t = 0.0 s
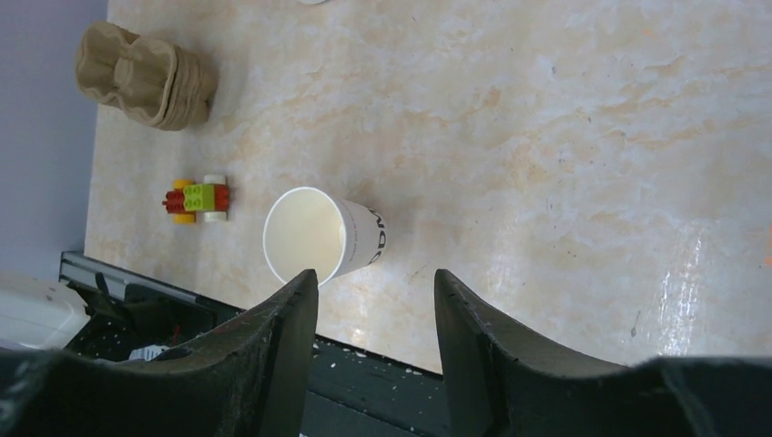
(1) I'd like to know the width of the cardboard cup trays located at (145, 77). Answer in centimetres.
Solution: 10.6 centimetres
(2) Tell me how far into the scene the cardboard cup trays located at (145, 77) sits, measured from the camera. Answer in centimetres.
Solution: 51.6 centimetres
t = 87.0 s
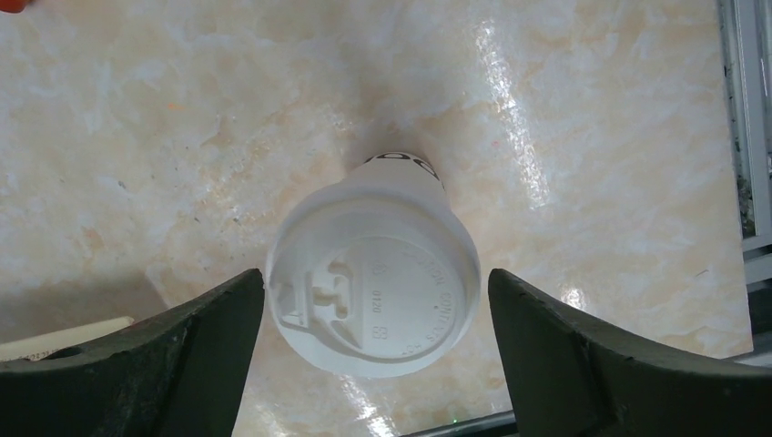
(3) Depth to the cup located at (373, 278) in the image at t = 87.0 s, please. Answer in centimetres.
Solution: 15.0 centimetres
